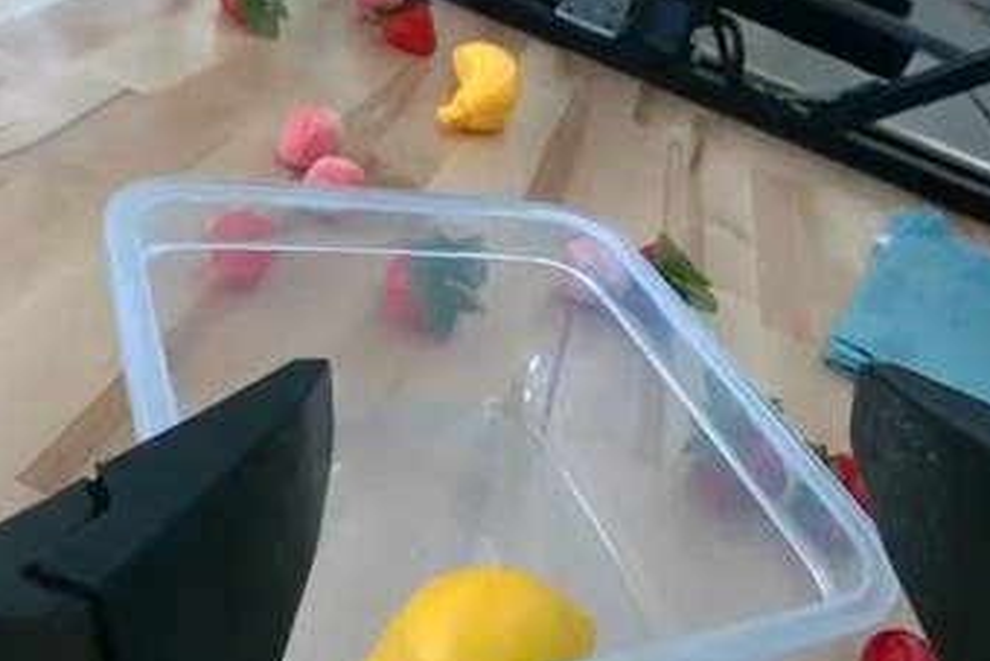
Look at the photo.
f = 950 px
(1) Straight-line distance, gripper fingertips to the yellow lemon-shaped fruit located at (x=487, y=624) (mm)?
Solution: 119 mm
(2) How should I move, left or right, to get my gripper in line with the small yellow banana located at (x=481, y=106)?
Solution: left
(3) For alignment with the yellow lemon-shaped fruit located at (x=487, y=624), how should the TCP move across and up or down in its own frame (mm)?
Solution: 16 mm left, 95 mm down
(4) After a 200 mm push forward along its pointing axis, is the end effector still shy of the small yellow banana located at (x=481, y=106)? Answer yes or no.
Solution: yes
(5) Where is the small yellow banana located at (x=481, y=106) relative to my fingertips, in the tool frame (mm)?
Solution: 29 mm left, 58 mm down, 435 mm forward
